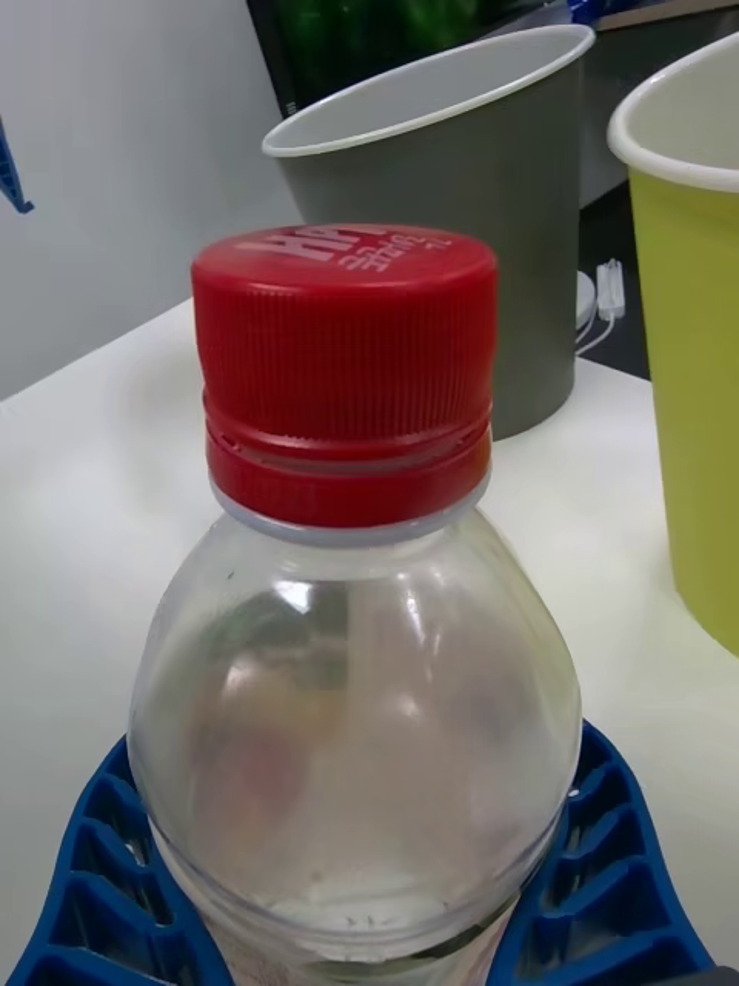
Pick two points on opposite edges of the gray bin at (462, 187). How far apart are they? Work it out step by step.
Physical size: about 23.8 cm
Opposite edges: (410, 63), (574, 332)
Apparent size = sqrt((574 - 410)^2 + (332 - 63)^2) = 315 px
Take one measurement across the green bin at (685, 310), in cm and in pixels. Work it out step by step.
Physical size: about 23.4 cm
Opposite edges: (673, 63), (673, 576)
Apparent size = 576 - 63 = 513 px
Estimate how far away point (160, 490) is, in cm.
55.1
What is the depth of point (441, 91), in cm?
45.6
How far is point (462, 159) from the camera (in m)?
0.315
